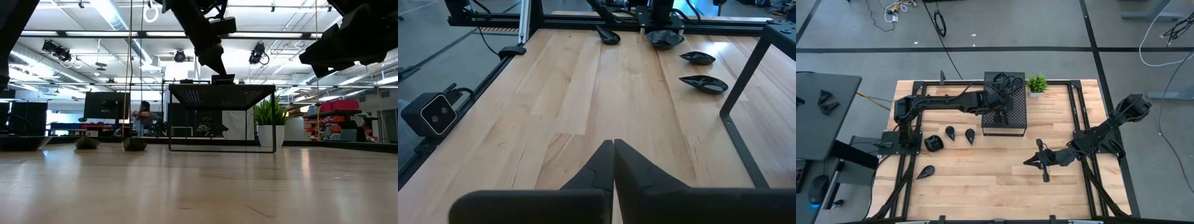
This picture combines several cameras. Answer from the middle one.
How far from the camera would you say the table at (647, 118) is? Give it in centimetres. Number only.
31

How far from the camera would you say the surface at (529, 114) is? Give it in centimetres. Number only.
32

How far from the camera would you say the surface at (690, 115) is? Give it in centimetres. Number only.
32

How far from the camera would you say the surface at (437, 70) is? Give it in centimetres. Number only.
201

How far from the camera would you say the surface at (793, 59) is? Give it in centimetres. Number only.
19

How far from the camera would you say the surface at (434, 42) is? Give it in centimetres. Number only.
256

